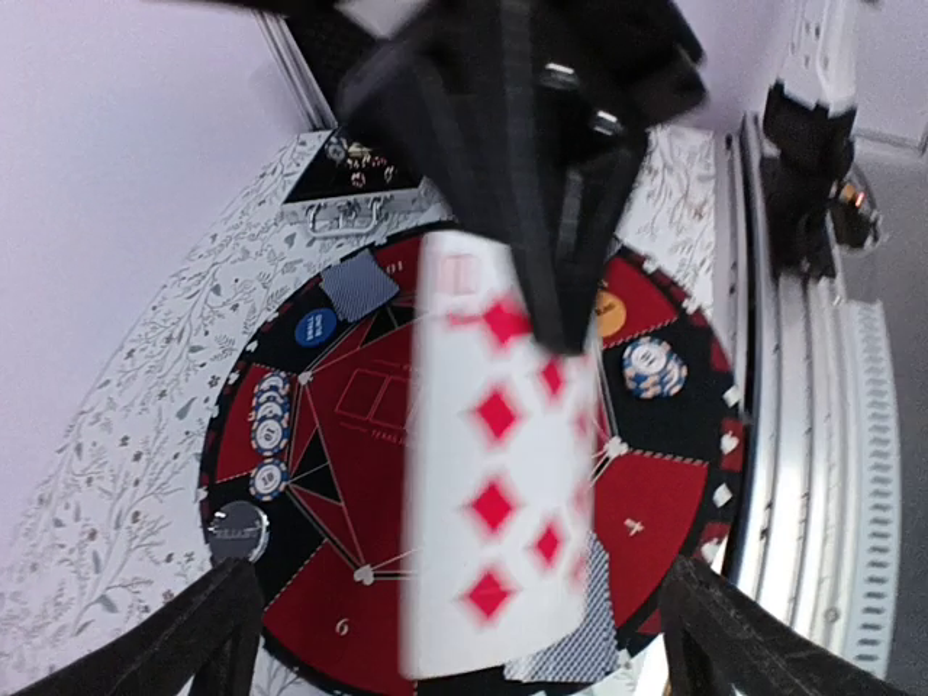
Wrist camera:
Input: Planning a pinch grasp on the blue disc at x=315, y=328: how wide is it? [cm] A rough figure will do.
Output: I'd put it at 5 centimeters.
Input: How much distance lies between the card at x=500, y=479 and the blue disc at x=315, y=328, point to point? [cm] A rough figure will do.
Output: I'd say 43 centimeters.
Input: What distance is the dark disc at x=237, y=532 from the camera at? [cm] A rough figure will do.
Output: It's roughly 37 centimeters from the lens.
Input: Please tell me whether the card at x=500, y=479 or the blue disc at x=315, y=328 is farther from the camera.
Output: The more distant is the blue disc.
